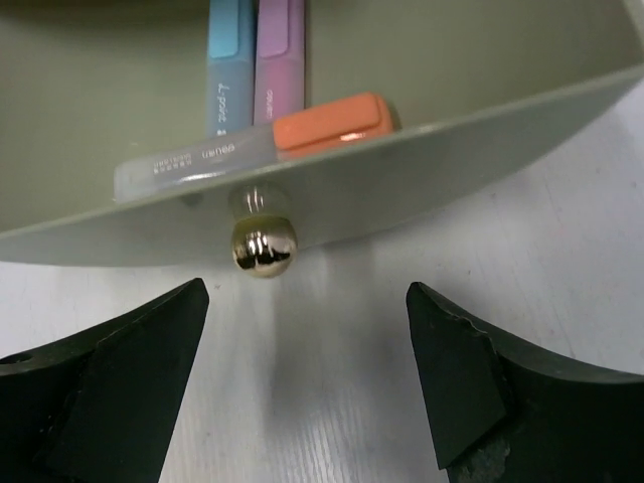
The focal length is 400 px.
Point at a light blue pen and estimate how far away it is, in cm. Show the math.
Location: (231, 29)
Edge pixels: (207, 67), (252, 68)
Size in pixels = sqrt((252 - 207)^2 + (68 - 67)^2) = 45 px
Real size ≈ 2.2 cm
Depth = focal length * real size / size in pixels = 400 * 2.2 / 45 = 19.6 cm
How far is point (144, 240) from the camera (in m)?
0.141
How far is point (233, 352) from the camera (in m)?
0.187
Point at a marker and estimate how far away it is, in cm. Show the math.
Location: (280, 20)
Edge pixels: (257, 61), (304, 63)
Size in pixels = sqrt((304 - 257)^2 + (63 - 61)^2) = 47 px
Real size ≈ 2.2 cm
Depth = focal length * real size / size in pixels = 400 * 2.2 / 47 = 18.7 cm
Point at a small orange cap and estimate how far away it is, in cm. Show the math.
Location: (358, 118)
Edge pixels: (274, 141), (387, 110)
Size in pixels = sqrt((387 - 274)^2 + (141 - 110)^2) = 117 px
Real size ≈ 4.4 cm
Depth = focal length * real size / size in pixels = 400 * 4.4 / 117 = 15.0 cm
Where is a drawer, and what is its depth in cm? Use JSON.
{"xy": [488, 83], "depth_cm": 13.6}
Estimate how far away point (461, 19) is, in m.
0.151
